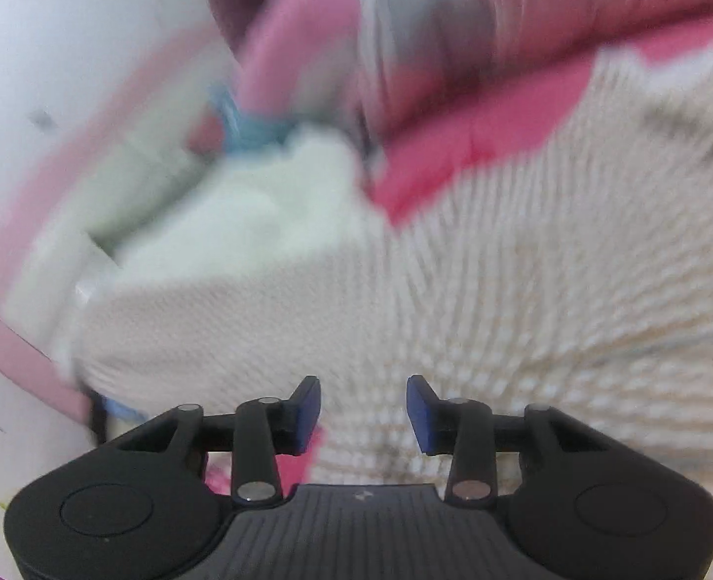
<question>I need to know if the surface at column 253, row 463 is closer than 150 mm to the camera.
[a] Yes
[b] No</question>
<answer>[a]</answer>
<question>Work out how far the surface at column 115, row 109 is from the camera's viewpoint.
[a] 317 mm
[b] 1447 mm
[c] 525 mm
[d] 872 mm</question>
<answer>[d]</answer>
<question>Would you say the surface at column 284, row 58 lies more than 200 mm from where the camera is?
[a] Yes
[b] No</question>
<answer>[a]</answer>
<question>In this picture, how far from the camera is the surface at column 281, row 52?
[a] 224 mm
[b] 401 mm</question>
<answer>[b]</answer>
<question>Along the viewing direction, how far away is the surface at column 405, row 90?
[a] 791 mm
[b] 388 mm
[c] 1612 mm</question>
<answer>[b]</answer>
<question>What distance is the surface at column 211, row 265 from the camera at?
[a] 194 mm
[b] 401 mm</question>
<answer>[b]</answer>
